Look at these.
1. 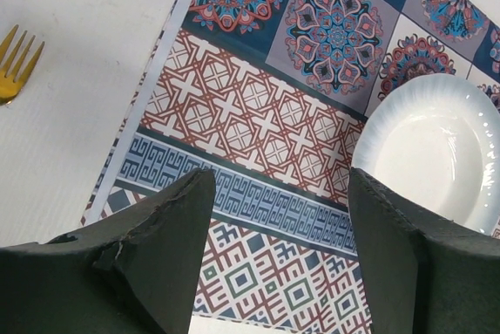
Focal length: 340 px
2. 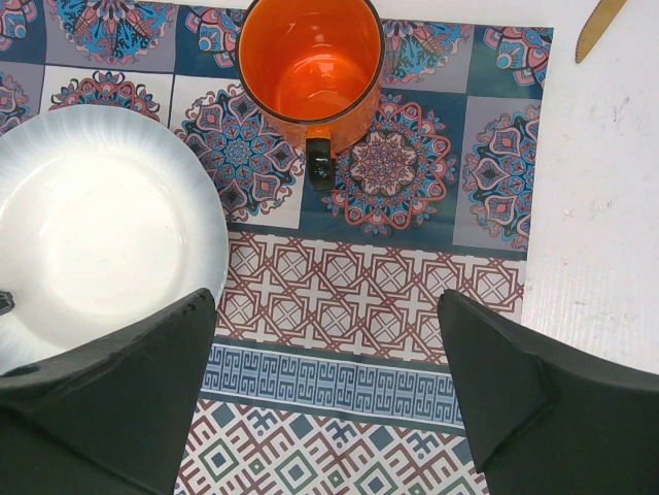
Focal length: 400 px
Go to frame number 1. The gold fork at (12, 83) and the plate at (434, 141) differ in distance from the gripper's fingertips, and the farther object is the plate.
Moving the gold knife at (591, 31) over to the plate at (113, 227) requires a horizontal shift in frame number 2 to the left.
